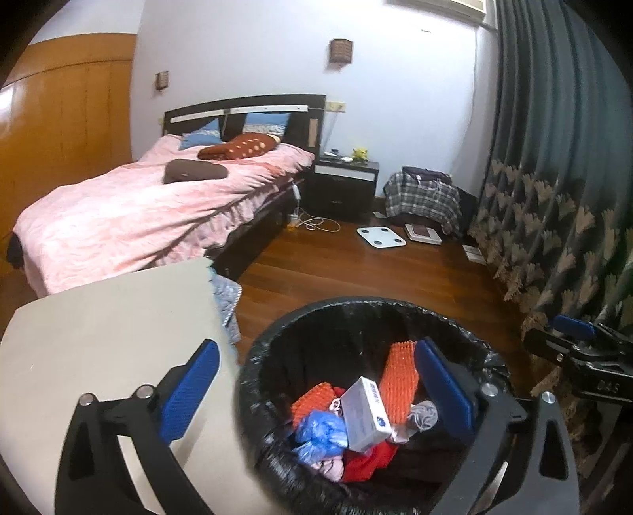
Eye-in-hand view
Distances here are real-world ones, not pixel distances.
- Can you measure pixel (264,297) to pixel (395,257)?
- 0.9 m
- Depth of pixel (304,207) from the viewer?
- 1.9 m
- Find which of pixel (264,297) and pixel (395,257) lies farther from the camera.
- pixel (395,257)
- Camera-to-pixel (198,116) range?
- 2.0 m
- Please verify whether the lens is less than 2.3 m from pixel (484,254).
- yes
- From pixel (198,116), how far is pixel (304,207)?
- 1.6 m
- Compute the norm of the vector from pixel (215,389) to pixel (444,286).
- 1.4 m
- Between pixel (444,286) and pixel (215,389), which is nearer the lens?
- pixel (215,389)
